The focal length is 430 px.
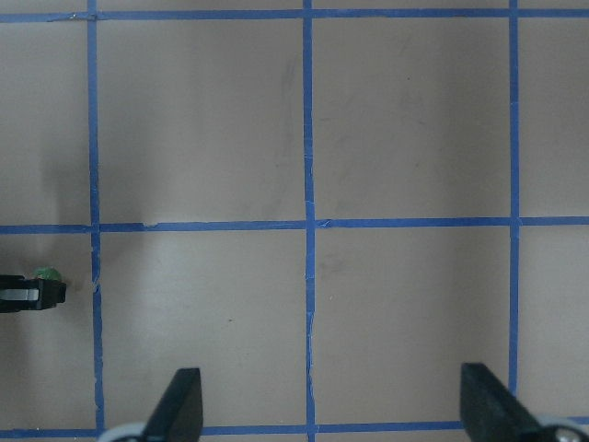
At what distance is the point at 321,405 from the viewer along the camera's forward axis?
50.0 cm

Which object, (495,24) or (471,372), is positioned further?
(495,24)

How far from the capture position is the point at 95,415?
19.42 inches

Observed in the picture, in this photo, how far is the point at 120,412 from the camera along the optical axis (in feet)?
1.62

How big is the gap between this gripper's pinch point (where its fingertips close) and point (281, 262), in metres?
0.33

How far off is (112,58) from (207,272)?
10.37 inches

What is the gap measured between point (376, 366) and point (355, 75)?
0.34 m

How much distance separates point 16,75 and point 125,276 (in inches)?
10.14

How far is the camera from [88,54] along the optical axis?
1.569 feet

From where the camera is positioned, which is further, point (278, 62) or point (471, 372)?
point (278, 62)

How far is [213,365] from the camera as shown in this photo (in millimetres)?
495

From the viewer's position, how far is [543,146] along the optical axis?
494mm

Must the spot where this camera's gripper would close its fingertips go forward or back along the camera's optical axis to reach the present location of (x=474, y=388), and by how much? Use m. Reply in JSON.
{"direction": "back", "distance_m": 0.027}

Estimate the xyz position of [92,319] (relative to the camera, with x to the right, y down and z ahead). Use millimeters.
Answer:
(-233, 111, 489)

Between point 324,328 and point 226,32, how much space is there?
355 mm

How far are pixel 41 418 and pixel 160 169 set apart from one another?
32.0 cm

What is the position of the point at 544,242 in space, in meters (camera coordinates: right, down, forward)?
(0.291, 0.023, 0.498)

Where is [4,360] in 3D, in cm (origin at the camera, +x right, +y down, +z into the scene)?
(-33.6, 15.9, 48.8)

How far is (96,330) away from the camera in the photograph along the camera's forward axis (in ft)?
1.61

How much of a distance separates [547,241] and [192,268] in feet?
1.36

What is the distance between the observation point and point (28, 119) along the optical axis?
47.9 cm

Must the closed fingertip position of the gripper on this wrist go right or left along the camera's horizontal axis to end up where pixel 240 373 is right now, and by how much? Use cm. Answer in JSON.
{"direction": "left", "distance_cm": 7.6}

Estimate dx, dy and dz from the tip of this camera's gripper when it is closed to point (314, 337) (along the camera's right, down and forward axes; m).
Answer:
(0.009, 0.076, 0.336)

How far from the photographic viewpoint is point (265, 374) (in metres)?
0.50
